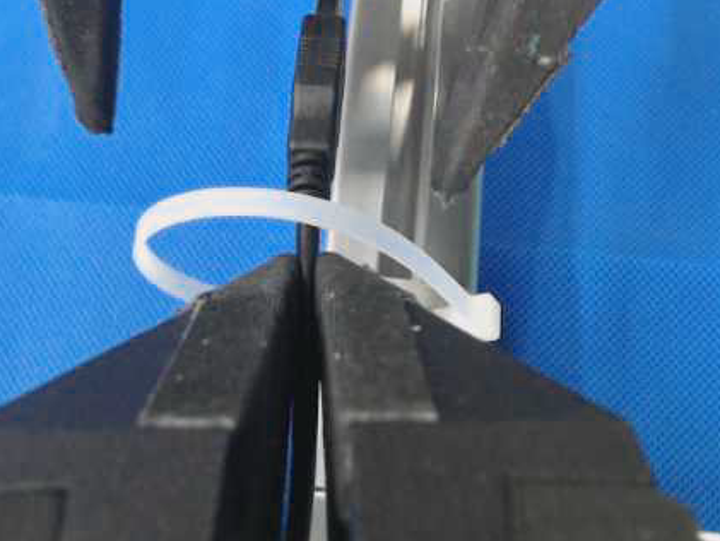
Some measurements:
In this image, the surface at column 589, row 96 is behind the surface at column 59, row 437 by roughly 184 millimetres.
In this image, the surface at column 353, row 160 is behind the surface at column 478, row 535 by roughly 152 millimetres.
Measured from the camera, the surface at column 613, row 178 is 251 millimetres away.
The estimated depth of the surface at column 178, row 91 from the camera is 259 millimetres.
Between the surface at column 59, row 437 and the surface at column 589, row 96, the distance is 205 millimetres.
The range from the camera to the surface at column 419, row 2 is 237 millimetres.
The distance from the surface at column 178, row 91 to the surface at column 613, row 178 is 102 millimetres.
